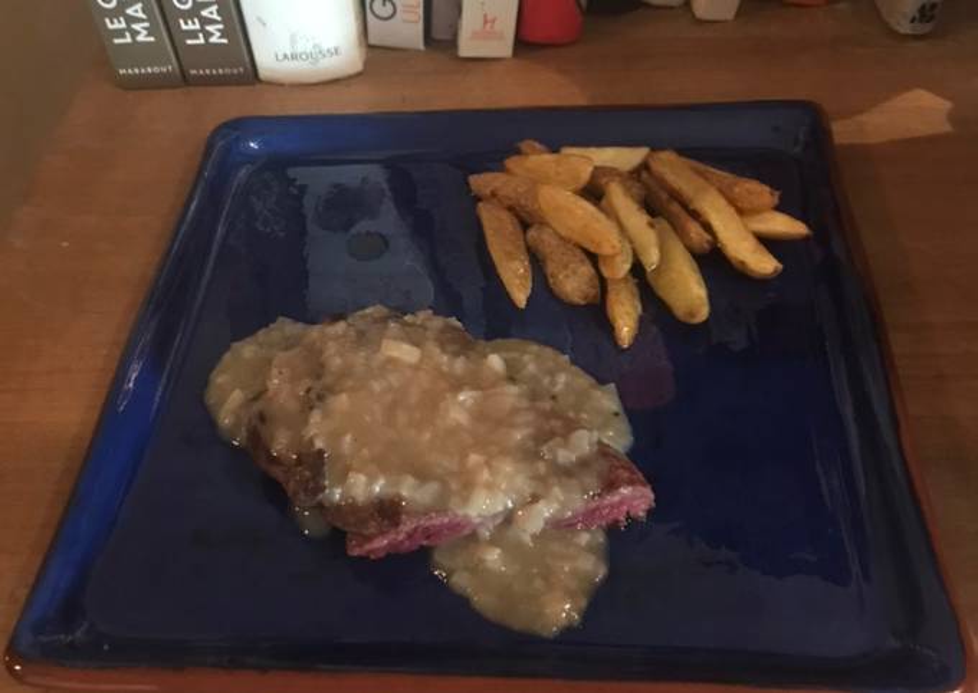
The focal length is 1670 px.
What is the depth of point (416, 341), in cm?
57.0
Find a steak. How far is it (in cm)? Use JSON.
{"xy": [443, 525], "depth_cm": 52.6}
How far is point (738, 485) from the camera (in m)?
0.55
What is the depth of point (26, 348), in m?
0.61
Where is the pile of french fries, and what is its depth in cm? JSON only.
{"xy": [624, 226], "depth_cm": 60.8}
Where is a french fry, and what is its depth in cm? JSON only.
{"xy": [714, 214], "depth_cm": 60.7}
